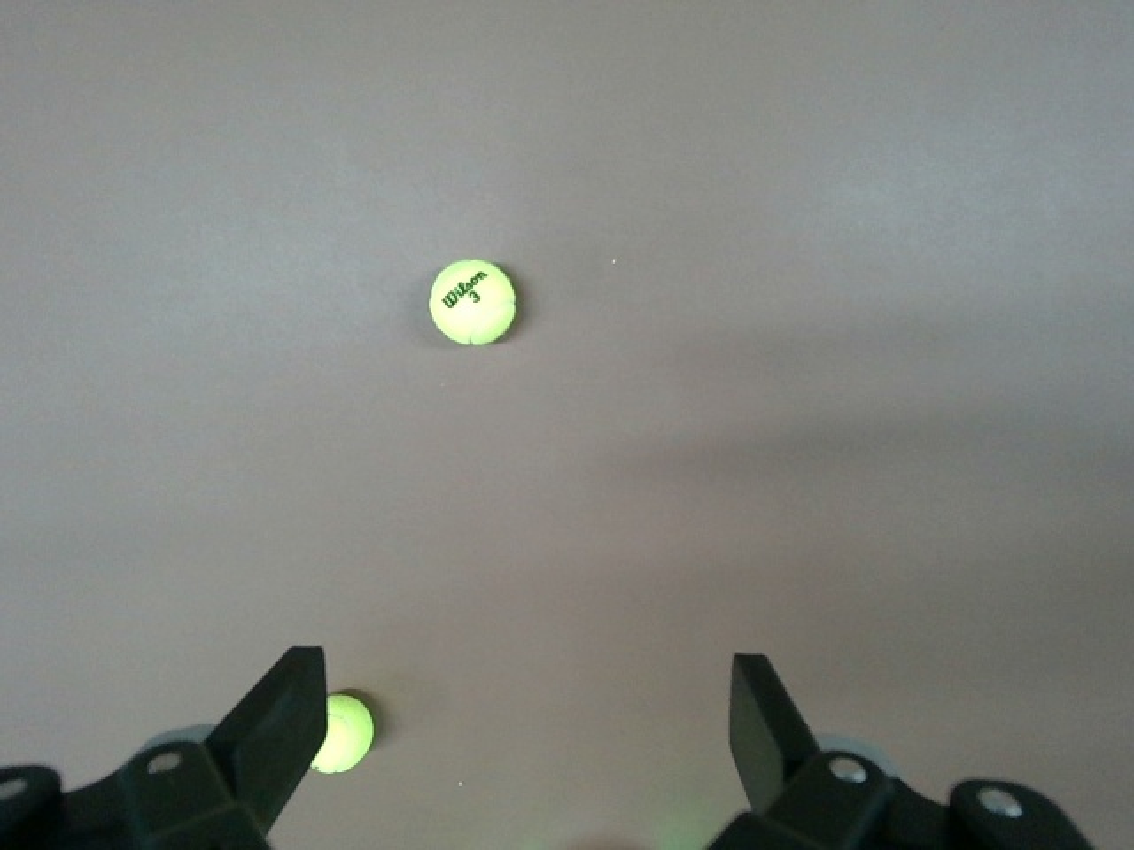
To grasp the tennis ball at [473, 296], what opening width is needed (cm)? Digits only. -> 6.7
